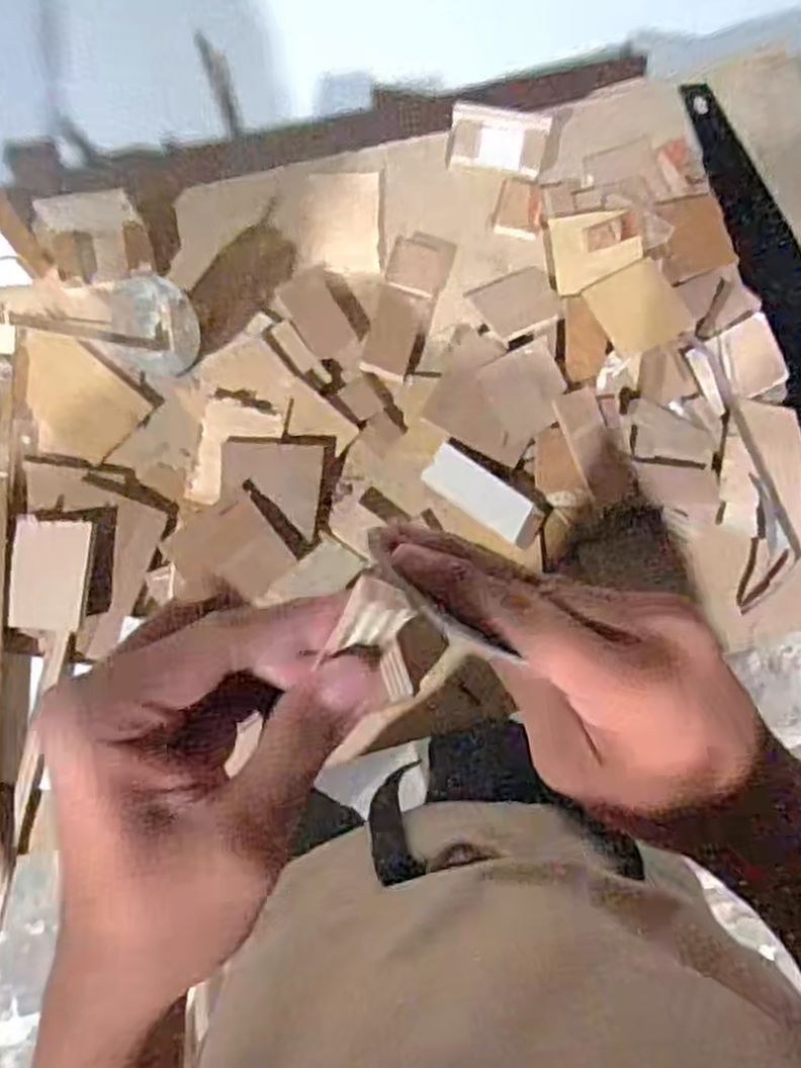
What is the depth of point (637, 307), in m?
0.70
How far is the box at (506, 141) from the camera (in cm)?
73.4
